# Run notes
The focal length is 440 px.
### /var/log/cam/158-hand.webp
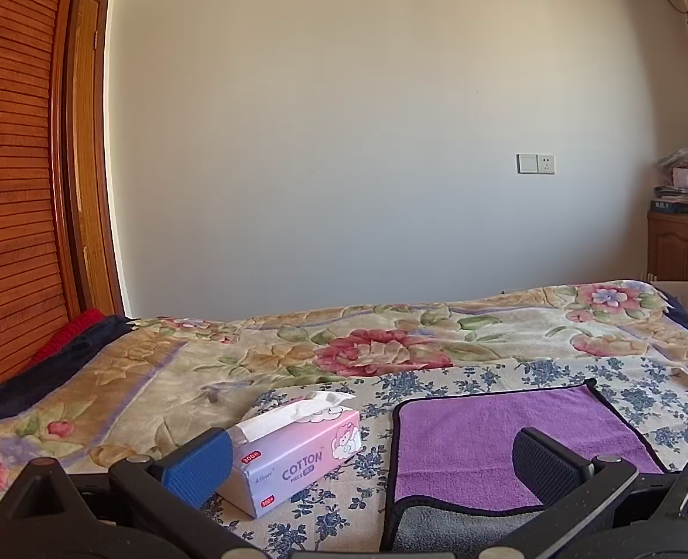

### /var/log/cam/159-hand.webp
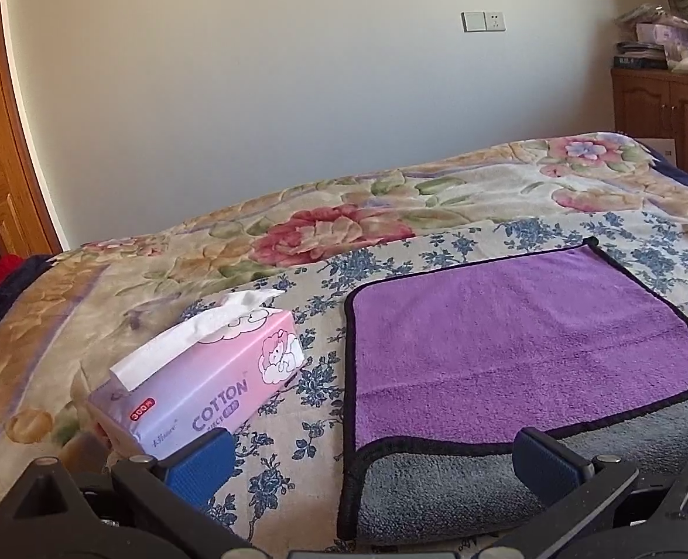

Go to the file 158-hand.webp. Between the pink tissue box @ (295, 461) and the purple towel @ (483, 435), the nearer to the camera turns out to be the pink tissue box.
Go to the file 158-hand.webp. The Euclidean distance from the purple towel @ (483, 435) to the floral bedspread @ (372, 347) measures 44.0 centimetres.
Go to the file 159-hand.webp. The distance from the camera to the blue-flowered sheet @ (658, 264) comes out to 39.4 centimetres.
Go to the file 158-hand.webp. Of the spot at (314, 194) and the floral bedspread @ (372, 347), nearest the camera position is the floral bedspread @ (372, 347).
